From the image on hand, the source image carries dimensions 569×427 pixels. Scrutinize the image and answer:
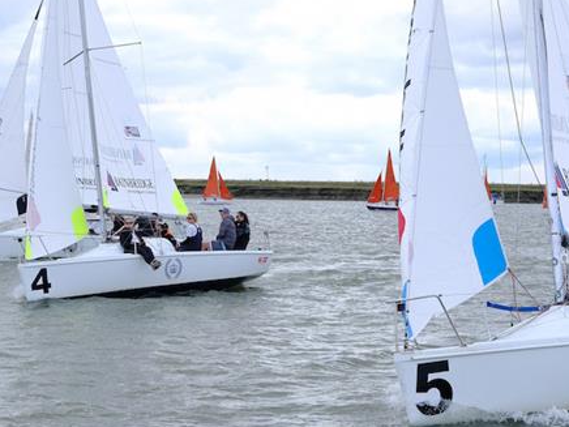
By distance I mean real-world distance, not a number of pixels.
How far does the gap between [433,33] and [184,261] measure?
11.9 m

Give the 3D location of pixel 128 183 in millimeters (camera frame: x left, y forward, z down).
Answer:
(3415, 22876, -660)

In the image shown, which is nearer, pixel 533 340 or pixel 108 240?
pixel 533 340

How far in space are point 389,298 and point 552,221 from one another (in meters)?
11.6

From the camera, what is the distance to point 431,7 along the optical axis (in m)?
9.37

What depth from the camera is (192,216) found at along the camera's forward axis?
2164 cm

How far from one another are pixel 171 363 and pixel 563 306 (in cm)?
571

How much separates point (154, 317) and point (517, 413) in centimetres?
931

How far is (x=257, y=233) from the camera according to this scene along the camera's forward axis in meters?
50.7

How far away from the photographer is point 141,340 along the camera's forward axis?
15572 mm

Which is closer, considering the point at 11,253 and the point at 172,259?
the point at 172,259

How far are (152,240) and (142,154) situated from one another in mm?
3277

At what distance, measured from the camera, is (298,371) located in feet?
43.7

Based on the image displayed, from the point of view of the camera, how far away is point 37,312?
1850 centimetres

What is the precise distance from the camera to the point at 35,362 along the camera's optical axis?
13.7 m

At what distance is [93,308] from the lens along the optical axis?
18825 mm

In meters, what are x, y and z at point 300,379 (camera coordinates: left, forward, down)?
(-0.21, 12.78, 2.07)

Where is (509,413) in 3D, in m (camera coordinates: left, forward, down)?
(-2.15, 9.61, 1.91)

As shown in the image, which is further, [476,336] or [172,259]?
[172,259]

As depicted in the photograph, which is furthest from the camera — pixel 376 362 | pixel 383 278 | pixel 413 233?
pixel 383 278

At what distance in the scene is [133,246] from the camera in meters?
20.3

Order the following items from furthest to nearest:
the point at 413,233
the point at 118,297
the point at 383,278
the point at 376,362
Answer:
the point at 383,278 > the point at 118,297 > the point at 376,362 > the point at 413,233

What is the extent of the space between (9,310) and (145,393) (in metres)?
7.94
